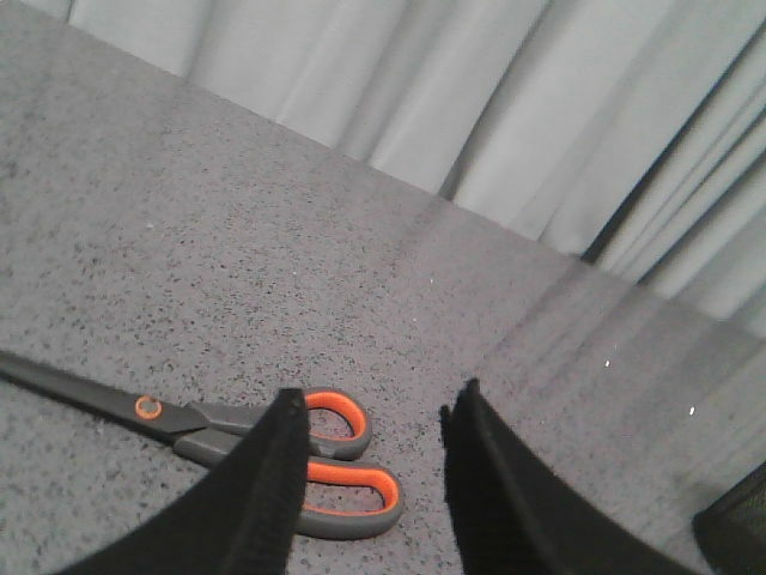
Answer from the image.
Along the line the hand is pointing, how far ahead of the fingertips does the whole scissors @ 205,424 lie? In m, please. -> 0.114
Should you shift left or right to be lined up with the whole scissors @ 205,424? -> left
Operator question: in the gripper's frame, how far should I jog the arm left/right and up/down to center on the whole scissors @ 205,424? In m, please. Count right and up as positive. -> (-0.073, -0.079)
